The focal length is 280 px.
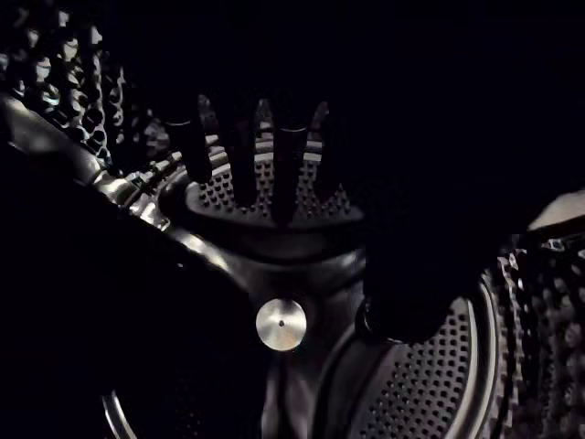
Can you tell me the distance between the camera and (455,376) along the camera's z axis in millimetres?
353

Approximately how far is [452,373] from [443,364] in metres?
0.014

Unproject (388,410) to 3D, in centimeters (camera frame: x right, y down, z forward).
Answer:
(11.4, 23.2, 35.4)

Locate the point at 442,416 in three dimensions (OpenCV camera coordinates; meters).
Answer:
(0.179, 0.234, 0.344)

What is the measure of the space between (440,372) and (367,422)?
4.44 inches

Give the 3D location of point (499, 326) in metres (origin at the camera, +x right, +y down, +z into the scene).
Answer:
(0.249, 0.122, 0.343)

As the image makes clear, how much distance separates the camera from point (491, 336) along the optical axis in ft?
1.134

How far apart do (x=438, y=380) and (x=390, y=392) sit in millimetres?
63

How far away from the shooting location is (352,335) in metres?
0.370

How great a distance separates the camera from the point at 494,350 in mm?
342

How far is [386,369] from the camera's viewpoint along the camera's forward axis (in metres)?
0.363

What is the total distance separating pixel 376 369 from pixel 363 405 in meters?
0.047

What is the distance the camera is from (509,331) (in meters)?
0.338

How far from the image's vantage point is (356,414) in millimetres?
353

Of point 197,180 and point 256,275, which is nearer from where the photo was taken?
point 197,180

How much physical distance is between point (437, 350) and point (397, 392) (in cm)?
7.6

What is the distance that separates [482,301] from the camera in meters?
0.356

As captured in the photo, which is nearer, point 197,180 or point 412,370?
point 197,180

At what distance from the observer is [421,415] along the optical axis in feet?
1.141

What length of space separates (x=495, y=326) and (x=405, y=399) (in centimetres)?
14.7

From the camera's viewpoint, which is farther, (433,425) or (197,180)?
(433,425)
